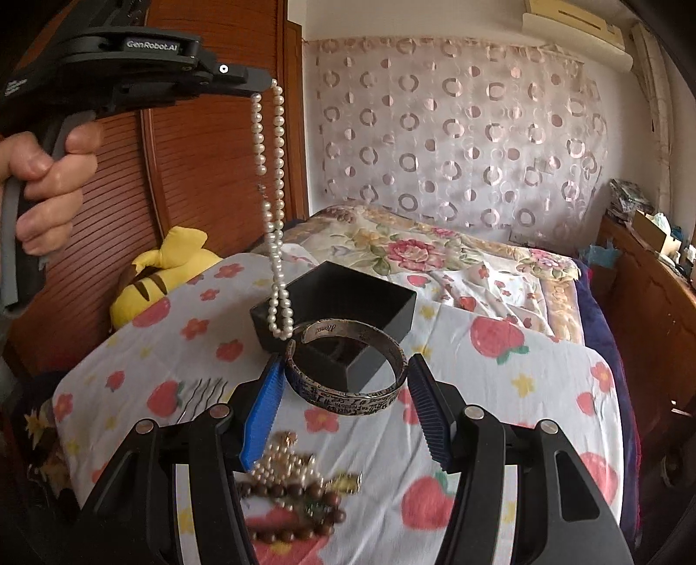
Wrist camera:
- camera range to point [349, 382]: 22 cm.
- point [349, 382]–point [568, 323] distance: 87 cm.
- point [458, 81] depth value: 130 cm.
